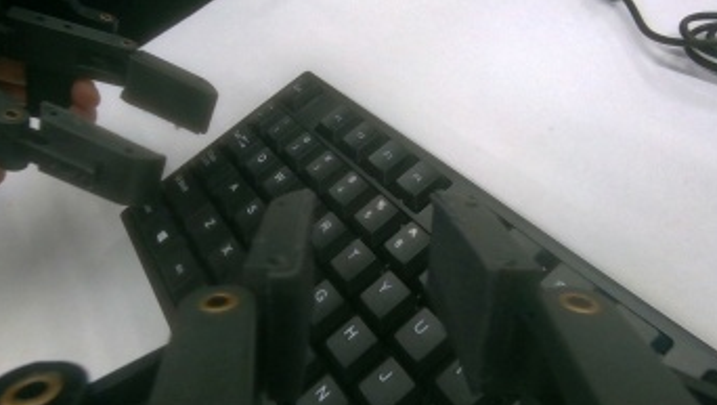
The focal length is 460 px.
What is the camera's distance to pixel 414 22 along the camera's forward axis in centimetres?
28.5

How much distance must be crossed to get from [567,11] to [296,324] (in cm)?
25.2

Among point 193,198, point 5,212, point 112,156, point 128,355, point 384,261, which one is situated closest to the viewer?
point 112,156

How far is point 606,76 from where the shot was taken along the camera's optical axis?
0.720ft

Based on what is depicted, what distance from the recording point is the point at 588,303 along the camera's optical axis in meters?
0.071

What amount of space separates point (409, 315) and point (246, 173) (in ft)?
0.362

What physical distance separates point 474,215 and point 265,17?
30.0 cm

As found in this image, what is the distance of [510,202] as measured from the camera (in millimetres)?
193

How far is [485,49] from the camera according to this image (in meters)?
0.253

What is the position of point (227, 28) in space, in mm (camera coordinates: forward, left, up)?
(345, 102, 135)

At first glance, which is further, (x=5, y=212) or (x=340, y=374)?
(x=5, y=212)

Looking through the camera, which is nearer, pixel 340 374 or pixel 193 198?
pixel 340 374

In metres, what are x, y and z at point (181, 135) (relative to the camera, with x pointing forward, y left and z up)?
(0.279, 0.111, 0.042)

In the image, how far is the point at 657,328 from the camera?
0.429 feet

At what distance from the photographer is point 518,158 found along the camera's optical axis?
0.672 feet

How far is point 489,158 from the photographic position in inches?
8.22

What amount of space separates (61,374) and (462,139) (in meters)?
0.192

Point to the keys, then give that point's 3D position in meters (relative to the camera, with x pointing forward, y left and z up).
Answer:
(351, 261), at (0.169, 0.003, -0.022)
